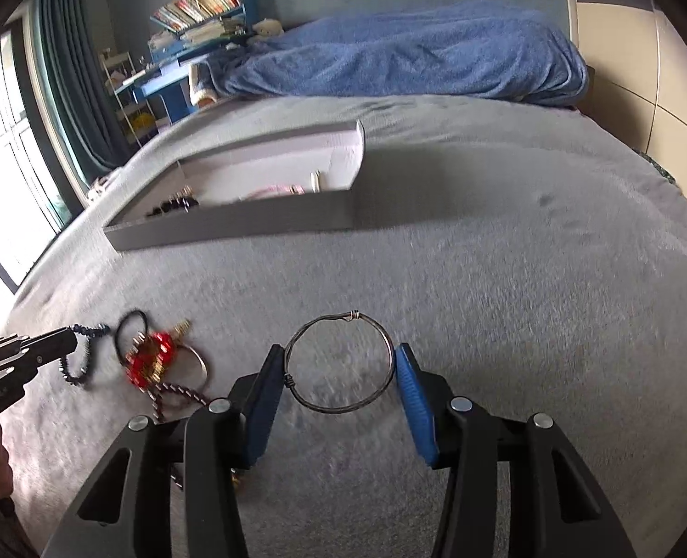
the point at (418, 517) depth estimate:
83mm.
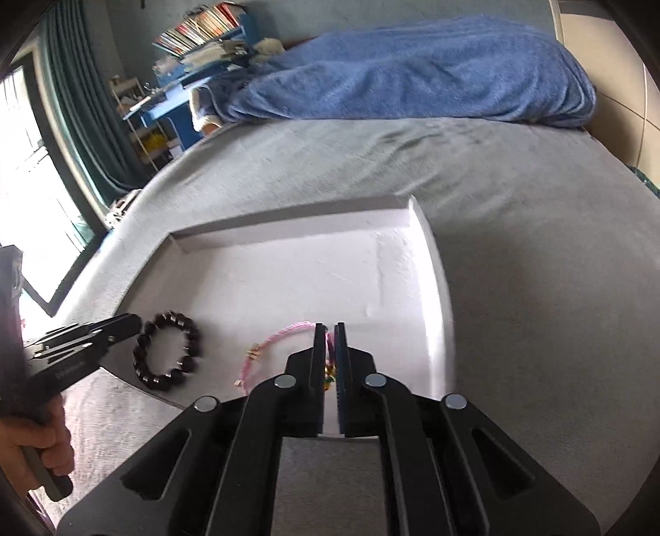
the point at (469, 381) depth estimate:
130mm.
